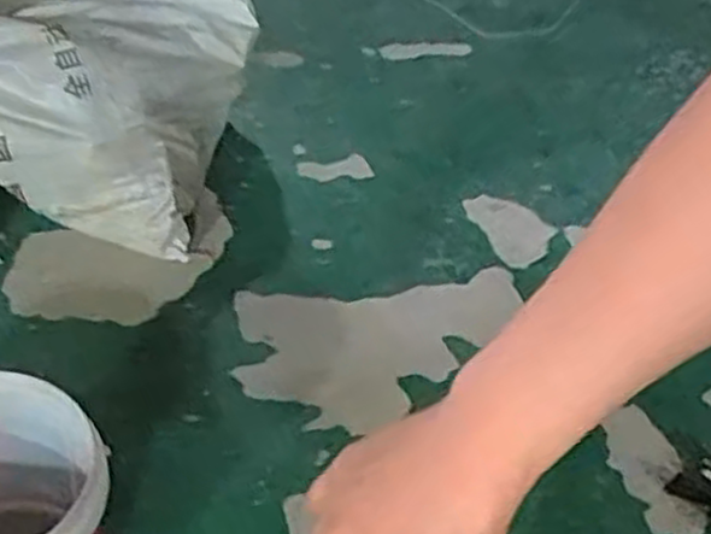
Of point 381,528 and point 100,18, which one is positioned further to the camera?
point 100,18

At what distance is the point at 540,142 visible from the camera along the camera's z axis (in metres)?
1.527

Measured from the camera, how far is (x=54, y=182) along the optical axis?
3.783 feet

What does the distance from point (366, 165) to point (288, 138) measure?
13.0cm

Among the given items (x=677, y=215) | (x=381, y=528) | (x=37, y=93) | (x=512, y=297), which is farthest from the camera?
(x=512, y=297)

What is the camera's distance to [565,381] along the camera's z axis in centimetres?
33.6

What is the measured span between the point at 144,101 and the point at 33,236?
23.7 centimetres

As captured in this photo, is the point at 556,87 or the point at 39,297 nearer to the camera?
the point at 39,297

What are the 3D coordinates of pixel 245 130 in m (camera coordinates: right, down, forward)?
(-0.169, -0.208, 1.399)

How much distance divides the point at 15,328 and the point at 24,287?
0.275 feet

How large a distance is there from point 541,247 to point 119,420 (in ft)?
2.077

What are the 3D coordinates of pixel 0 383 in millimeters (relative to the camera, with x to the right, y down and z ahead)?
(-308, 101, 780)

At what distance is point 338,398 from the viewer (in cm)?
106.0

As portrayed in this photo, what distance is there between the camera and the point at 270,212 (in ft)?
4.276

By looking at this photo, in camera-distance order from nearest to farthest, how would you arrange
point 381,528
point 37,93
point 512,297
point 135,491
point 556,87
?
1. point 381,528
2. point 135,491
3. point 37,93
4. point 512,297
5. point 556,87

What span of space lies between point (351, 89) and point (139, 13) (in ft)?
1.507

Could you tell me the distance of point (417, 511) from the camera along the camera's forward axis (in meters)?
0.352

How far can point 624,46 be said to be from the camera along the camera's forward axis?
5.986ft

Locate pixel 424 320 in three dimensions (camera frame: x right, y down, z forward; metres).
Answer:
(0.089, 0.069, 1.172)

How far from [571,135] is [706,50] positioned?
50.5cm

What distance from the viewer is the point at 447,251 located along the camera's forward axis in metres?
1.280

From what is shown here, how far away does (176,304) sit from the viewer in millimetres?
1142

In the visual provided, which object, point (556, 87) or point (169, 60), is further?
point (556, 87)
